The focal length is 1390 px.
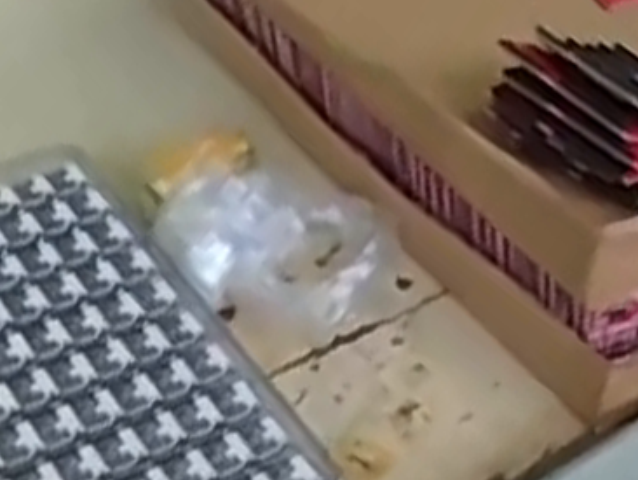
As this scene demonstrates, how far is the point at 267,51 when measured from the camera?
2.054 ft

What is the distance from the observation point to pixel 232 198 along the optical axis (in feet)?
1.804

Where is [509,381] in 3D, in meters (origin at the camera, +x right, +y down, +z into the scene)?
(0.074, 0.055, 0.542)

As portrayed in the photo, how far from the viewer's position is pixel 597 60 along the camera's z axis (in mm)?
553

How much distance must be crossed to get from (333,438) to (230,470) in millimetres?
81

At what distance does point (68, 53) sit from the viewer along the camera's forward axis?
2.437 feet

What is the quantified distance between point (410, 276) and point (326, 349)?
5.4cm

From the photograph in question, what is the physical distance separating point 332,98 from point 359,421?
15.0 cm

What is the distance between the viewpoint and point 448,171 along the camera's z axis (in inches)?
21.07

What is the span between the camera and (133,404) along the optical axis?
1.488ft

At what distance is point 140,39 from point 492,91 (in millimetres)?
257

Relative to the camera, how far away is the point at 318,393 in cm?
53.0

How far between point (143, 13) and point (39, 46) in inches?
2.29

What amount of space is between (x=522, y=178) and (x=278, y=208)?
4.24 inches

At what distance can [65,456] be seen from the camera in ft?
1.430

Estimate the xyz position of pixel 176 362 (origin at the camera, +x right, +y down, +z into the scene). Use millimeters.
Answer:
(-48, 41, 468)

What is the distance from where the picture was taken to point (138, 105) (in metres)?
0.756

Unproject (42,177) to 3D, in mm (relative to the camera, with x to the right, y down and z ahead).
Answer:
(-105, -24, 530)
